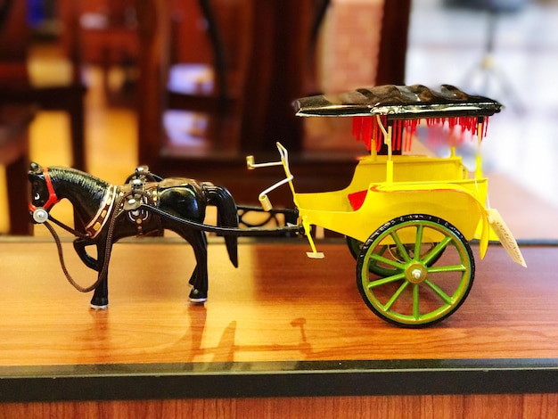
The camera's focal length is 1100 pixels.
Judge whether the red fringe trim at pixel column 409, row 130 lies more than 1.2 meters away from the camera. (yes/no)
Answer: No.
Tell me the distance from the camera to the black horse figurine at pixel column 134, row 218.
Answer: Approx. 0.699 meters.
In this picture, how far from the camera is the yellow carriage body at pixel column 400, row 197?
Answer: Approx. 0.696 meters.
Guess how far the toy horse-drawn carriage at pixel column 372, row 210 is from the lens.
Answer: Approx. 0.700 meters.
